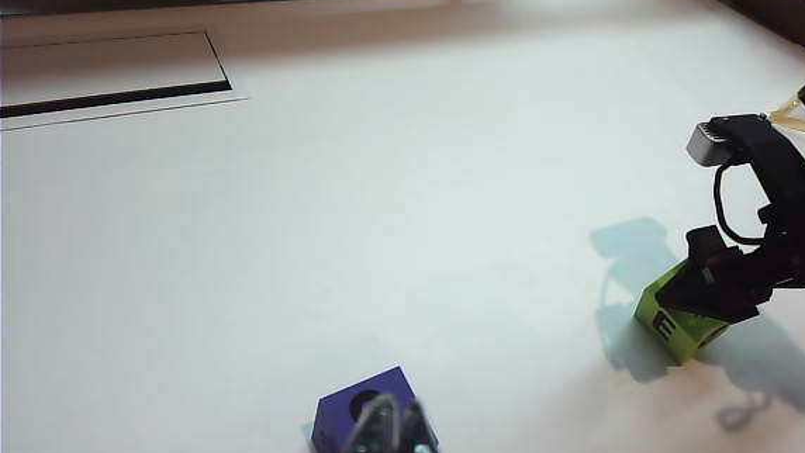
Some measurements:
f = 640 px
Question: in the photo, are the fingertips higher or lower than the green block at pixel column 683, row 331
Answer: Lower.

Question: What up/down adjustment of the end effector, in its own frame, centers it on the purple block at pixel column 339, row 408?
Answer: 20.9 cm down.

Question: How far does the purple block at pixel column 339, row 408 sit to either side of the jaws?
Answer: 6.1 cm to the left.

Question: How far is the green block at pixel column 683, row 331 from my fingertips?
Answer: Approx. 42.6 cm.

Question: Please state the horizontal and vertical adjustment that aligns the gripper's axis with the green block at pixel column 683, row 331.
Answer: 17.0 cm to the right and 25.5 cm down.

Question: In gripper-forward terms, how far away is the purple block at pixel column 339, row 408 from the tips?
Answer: Approx. 18.2 cm.

